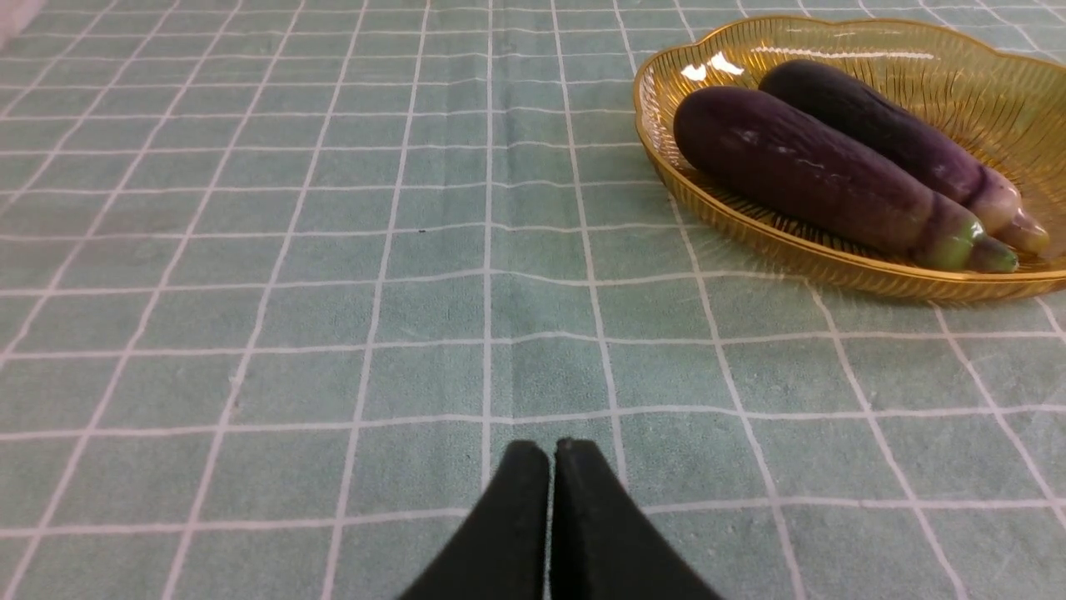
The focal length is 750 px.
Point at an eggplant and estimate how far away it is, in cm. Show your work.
Position in the image: (768, 151)
Endpoints: (826, 229), (867, 146)
Size in pixels = √((867 − 826)² + (229 − 146)²) = 93 px
True size ≈ 4.1 cm
Depth = focal length × true size ÷ size in pixels = 750 × 4.1 ÷ 93 = 33.1 cm
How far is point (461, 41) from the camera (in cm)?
52.6
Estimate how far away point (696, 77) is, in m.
0.429
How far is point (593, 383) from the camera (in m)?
0.289
